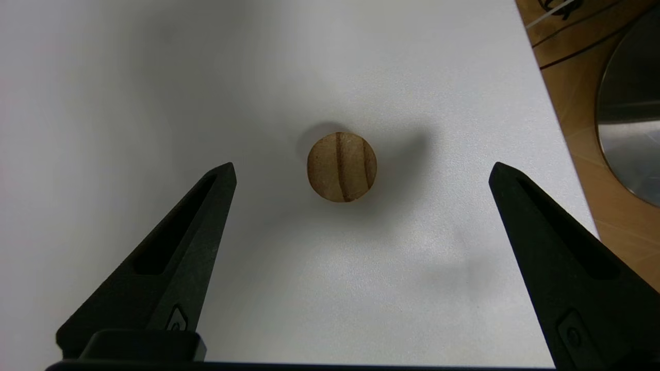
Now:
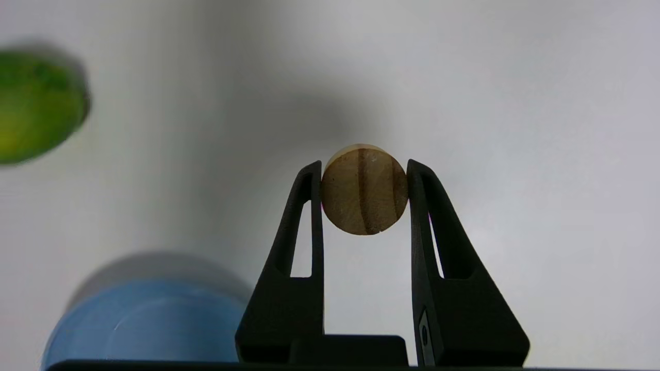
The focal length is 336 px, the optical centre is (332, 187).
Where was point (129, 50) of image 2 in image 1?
out of view
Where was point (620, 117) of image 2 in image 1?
hidden
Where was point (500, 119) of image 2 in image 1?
[389, 256]
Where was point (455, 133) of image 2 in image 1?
[339, 280]
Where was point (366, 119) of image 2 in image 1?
[228, 281]
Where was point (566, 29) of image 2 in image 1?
[445, 140]
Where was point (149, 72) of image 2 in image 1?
out of view
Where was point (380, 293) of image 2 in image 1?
out of view
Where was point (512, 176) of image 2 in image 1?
[418, 319]
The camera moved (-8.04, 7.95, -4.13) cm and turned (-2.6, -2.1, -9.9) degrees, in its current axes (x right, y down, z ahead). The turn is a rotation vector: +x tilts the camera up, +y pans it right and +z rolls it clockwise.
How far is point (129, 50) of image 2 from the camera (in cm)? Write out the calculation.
Match in image 1: out of view, so can't triangulate
Depth ≈ 23.3 cm
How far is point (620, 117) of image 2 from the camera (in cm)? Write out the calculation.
Match in image 1: hidden, so can't triangulate
Depth ≈ 21.6 cm
